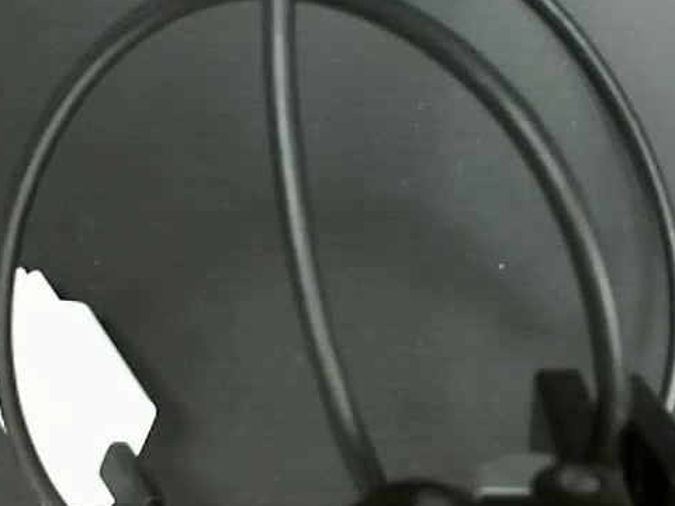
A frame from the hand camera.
In terms of depth, which comes first from the camera: the charger at x=72, y=401 or the spot at x=504, y=204? -> spot at x=504, y=204
I want to know how far the spot at x=103, y=262 is from the camera. In inches, please. Roughly is fine. -> 13
I'd like the distance from the camera to the spot at x=68, y=14. In inches, please. Roughly is fine. -> 13
depth of the spot at x=504, y=429
In inches, please. Roughly is fine. -> 12
Estimate how far from the lens the spot at x=161, y=439 is. In inches, please. Roughly is fine. -> 13
Find the depth of the spot at x=438, y=122. In inches, please. Roughly is fine. -> 12
What's the z-distance of the spot at x=132, y=477 from the camera (inches)? Roughly is fine. -> 13
